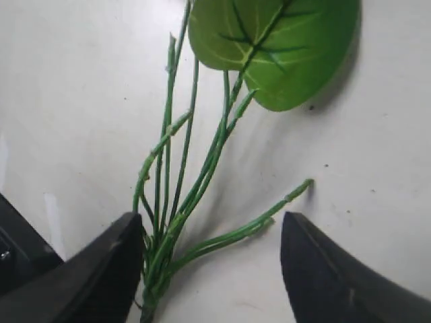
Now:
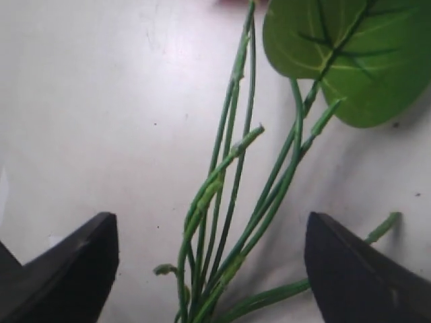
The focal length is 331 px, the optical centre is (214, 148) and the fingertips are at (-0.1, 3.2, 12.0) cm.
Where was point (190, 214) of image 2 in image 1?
[140, 184]
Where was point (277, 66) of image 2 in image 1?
[204, 61]
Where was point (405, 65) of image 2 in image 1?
[312, 60]
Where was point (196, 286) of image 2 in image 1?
[156, 234]
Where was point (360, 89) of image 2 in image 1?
[274, 80]
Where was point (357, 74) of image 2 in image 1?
[272, 67]
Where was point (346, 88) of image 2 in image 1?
[263, 79]
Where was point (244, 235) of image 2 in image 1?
[188, 198]
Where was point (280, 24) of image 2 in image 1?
[202, 27]
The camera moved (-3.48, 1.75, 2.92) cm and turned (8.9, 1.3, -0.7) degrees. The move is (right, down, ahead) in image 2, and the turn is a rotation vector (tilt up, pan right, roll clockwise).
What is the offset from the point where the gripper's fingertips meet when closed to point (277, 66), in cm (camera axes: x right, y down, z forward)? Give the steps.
In image 1: (204, 61)
Lens distortion: small
Corrected for the turn = (204, 61) rotated by (-8.9, -1.3, 0.7) degrees = (198, 114)
Disparity in x = 198 - 277 = -79 px
Pixels from centre = 198 - 214 = -16 px
Depth = (focal length * move right - pixels from centre * move ahead) / disparity = (331 * (-3.48) - (-16) * 2.92) / (-79) = (-1151.88 - (-46.72)) / (-79) = -1105.16 / (-79) = 14.0 cm
Right of the camera = (x - centre x) * depth / focal length = (277 - 214) * 14.0 / 331 = 2.7 cm
Down from the camera = (y - centre y) * depth / focal length = (66 - 148) * 14.0 / 331 = -3.5 cm
Offset = (right, down, depth) - fingertips = (2.7, -3.5, 14.0) - (-0.1, 3.2, 12.0) = (2.8, -6.7, 2.0) cm
Between the fingers? no
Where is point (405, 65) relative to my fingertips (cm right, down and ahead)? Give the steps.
In image 1: (312, 60)
Lens distortion: small
Corrected for the turn = (312, 60) rotated by (-8.9, -1.3, 0.7) degrees = (302, 115)
Disparity in x = 302 - 405 = -103 px
Pixels from centre = 302 - 214 = 88 px
Depth = (focal length * move right - pixels from centre * move ahead) / disparity = (331 * (-3.48) - 88 * 2.92) / (-103) = (-1151.88 - 256.96) / (-103) = -1408.84 / (-103) = 13.7 cm
Right of the camera = (x - centre x) * depth / focal length = (405 - 214) * 13.7 / 331 = 7.9 cm
Down from the camera = (y - centre y) * depth / focal length = (65 - 148) * 13.7 / 331 = -3.4 cm
Offset = (right, down, depth) - fingertips = (7.9, -3.4, 13.7) - (-0.1, 3.2, 12.0) = (8.0, -6.6, 1.7) cm
Between the fingers? no
